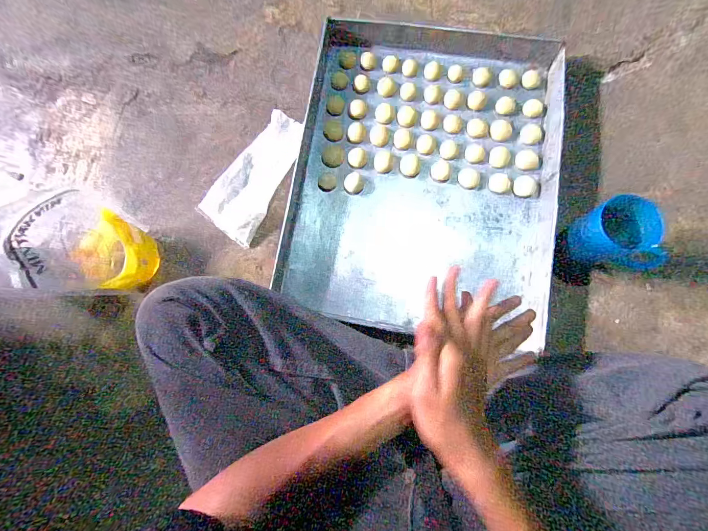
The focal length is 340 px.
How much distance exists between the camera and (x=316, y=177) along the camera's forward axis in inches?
22.70

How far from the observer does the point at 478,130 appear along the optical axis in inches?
23.09

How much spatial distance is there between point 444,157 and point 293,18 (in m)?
0.392

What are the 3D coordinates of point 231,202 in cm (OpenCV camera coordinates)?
(-20.6, -10.6, 56.4)

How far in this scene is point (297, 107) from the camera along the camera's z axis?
0.623m

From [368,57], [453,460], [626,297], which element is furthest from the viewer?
[368,57]

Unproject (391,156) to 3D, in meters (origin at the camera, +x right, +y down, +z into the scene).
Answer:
(0.065, -0.190, 0.583)

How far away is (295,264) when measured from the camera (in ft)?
1.825

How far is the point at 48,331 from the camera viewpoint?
0.412m

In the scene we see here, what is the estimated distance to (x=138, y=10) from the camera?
64.3cm

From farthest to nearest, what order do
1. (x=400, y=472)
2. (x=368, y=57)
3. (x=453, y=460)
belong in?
(x=368, y=57) → (x=400, y=472) → (x=453, y=460)

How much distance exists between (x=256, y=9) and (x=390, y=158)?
392mm

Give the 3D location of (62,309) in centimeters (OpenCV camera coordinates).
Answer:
(-37.0, 5.6, 42.5)

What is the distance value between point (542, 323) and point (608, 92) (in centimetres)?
44.0

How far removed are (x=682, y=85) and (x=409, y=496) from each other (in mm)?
792

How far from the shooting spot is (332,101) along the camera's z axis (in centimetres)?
59.0

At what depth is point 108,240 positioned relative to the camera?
50.9cm

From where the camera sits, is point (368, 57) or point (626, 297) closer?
point (626, 297)

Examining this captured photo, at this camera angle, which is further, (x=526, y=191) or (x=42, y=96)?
(x=42, y=96)

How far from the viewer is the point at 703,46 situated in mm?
589

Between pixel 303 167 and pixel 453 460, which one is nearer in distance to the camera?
pixel 453 460

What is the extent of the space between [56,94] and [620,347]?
1.072 metres

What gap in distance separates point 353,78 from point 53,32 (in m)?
0.575
